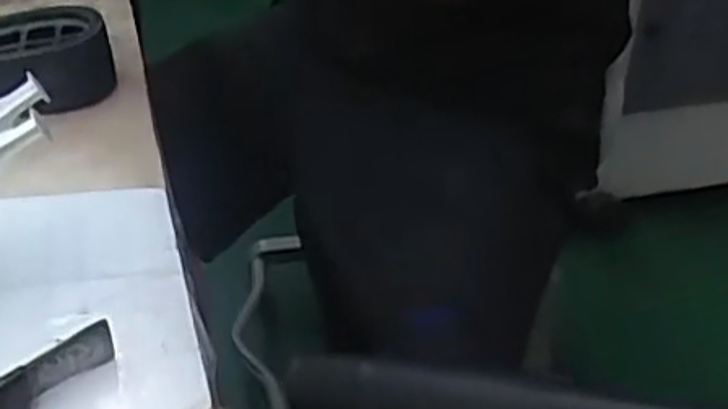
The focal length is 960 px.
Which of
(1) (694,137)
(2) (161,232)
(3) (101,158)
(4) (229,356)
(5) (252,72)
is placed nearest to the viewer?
(2) (161,232)

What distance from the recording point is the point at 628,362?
5.209 ft

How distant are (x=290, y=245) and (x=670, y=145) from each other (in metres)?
0.650

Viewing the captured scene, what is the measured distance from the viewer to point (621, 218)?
5.558ft

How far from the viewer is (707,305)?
1.650 metres

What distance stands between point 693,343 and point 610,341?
137 millimetres

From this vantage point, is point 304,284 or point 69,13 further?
point 304,284

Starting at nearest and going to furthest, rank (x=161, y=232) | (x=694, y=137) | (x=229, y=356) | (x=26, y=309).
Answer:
(x=26, y=309)
(x=161, y=232)
(x=229, y=356)
(x=694, y=137)

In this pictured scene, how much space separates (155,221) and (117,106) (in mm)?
128

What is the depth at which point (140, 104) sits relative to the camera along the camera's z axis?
2.022ft

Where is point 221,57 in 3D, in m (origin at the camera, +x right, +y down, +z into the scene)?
(-0.155, -0.160, 1.027)

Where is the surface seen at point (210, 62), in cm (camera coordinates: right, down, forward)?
(-16.7, -15.4, 102.5)

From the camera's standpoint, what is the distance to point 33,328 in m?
0.439

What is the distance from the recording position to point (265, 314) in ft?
4.952

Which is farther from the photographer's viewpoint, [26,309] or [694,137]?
[694,137]

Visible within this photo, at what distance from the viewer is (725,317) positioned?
1648 millimetres

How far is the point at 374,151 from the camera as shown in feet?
3.805

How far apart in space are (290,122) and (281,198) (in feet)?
0.425

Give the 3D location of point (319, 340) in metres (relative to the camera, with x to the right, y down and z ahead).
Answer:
(-0.073, 0.218, 1.551)

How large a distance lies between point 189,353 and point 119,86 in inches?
9.71

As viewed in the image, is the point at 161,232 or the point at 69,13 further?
the point at 69,13

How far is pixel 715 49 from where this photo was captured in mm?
1510
